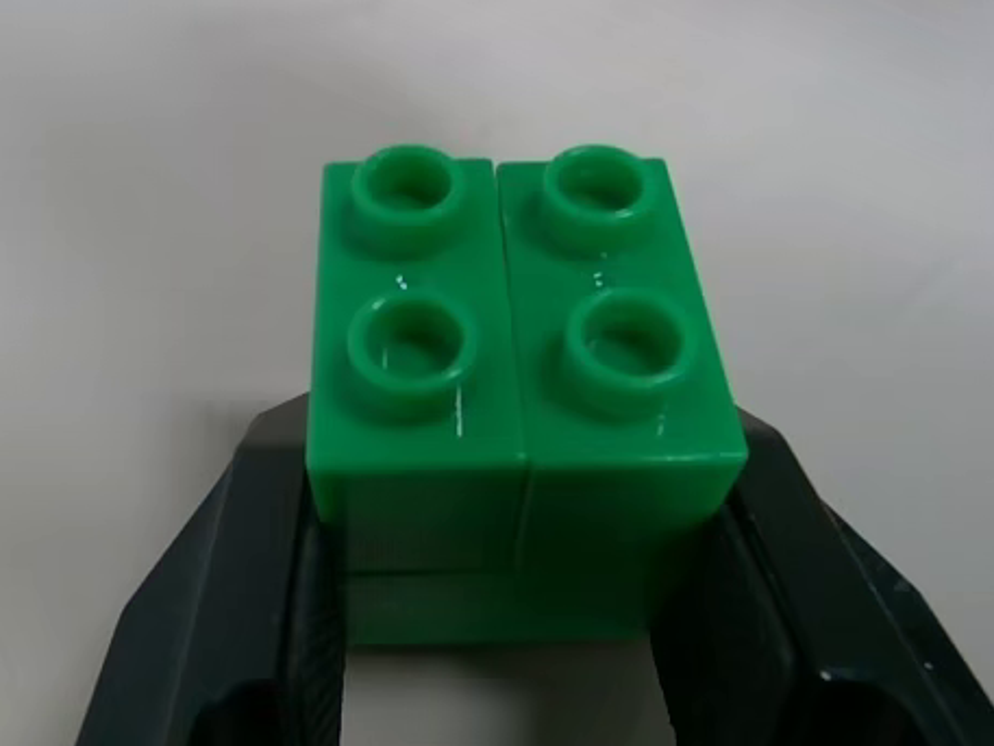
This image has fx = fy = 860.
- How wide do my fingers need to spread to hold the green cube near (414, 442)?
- Around 1.6 centimeters, I'd say.
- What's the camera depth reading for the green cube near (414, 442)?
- Its depth is about 6.5 centimeters.
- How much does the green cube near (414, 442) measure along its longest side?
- Probably 3.8 centimeters.
